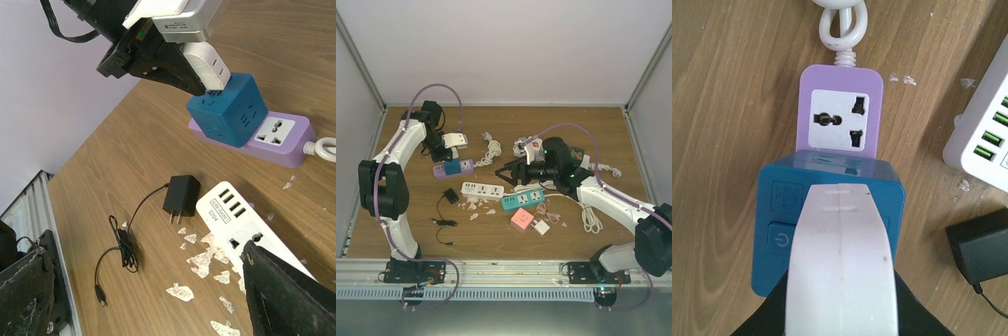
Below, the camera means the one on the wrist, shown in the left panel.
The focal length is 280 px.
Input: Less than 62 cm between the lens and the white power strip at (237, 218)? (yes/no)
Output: yes
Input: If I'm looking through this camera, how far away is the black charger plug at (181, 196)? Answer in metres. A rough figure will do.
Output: about 0.35 m
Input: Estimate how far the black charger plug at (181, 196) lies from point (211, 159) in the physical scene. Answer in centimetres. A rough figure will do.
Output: about 8 cm
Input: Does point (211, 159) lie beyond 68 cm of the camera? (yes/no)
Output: no
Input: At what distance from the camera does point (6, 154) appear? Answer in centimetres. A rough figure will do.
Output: about 62 cm
